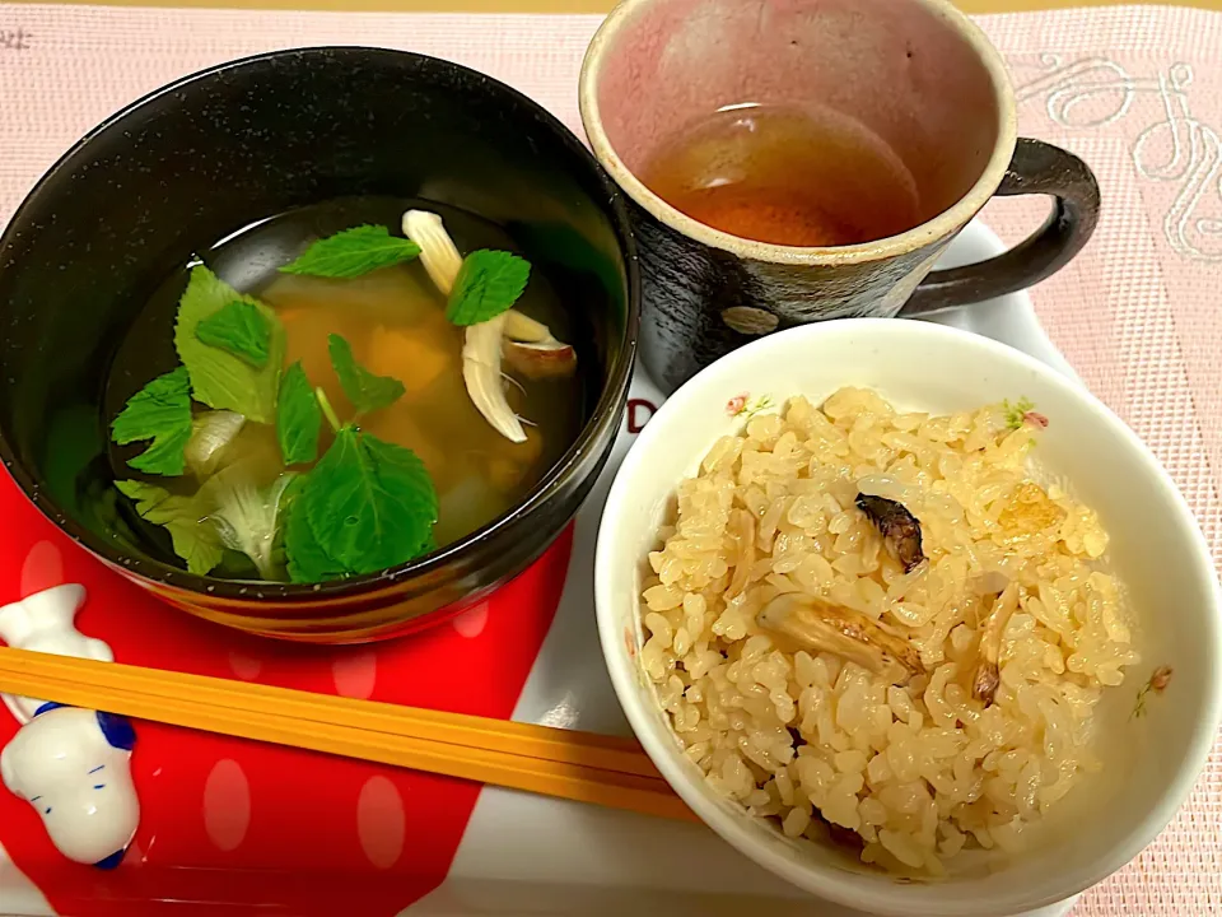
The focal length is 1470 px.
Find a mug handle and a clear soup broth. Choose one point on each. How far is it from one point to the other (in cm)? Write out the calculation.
Mug handle: pixel (1035, 247), depth ~ 30.1 cm
Clear soup broth: pixel (383, 347), depth ~ 30.0 cm
Offset across the image ~ 13.5 cm
Depth offset = 30.1 - 30.0 = 0.1 cm
Total distance = sqrt(offset across the image**2 + depth offset**2) = sqrt(13.5**2 + 0.1**2) = 13.5 cm
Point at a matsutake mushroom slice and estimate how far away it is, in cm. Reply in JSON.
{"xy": [475, 335], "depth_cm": 29.6}
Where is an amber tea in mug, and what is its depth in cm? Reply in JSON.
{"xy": [786, 177], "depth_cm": 32.4}
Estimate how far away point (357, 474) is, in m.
0.270
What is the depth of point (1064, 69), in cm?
37.7
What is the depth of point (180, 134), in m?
0.284
